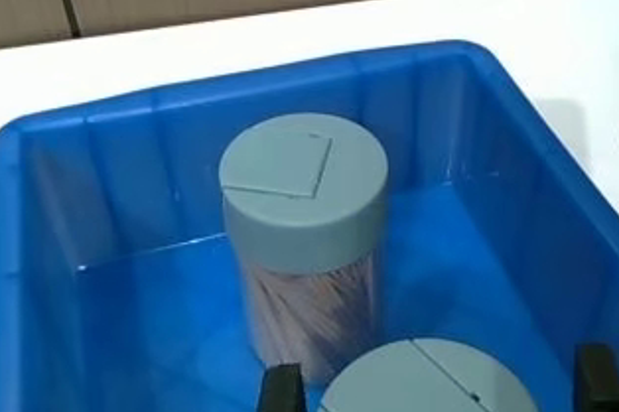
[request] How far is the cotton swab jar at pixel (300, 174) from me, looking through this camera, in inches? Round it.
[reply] 8
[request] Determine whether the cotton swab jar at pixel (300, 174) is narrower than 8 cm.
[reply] Yes
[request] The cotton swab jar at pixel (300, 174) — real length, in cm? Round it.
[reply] 8
